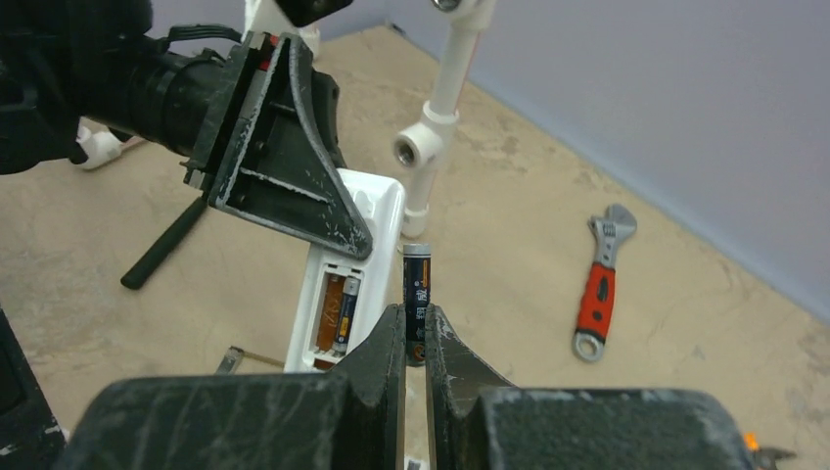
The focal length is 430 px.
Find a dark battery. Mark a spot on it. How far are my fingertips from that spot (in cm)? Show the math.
Where the fingertips would meet: pixel (417, 316), depth ≈ 14.8 cm
Dark battery: pixel (352, 283), depth ≈ 23.5 cm
Ahead = object depth − fingertip depth = 23.5 − 14.8 = 8.7 cm
Right of the fingertips ≈ -3.7 cm
Down from the fingertips ≈ -0.3 cm
Straight-line distance = √(ahead² + right² + down²) = √(8.7² + (-3.7)² + (-0.3)²) = 9.5 cm
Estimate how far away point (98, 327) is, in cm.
40.4
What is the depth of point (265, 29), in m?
0.23
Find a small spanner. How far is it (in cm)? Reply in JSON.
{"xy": [612, 227], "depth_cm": 56.9}
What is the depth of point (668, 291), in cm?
53.5
